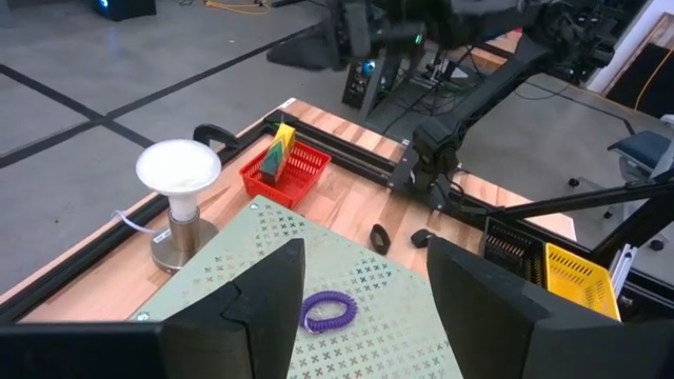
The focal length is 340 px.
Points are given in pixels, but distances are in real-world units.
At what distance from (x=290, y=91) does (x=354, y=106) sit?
536 millimetres

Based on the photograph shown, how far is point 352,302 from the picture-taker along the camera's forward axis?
1.135 ft

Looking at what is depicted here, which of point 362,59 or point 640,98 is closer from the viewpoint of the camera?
point 362,59

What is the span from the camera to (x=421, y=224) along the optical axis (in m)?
0.670

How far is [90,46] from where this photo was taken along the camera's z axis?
2571 mm

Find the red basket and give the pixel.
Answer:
(284,173)

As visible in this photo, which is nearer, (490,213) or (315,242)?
(315,242)

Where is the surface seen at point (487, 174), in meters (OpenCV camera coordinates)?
(1.063, -0.134, 2.444)

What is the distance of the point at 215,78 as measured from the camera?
8.625ft

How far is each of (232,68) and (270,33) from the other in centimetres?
103.3

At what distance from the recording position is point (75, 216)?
1476mm

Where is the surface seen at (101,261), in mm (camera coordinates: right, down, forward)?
(-330, 96, 470)

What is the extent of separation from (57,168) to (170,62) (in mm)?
1366

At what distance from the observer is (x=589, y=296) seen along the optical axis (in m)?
0.600

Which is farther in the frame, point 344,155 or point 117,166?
point 117,166

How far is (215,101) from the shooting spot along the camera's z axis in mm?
2390

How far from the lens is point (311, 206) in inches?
25.22

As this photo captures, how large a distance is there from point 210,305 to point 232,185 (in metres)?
0.596
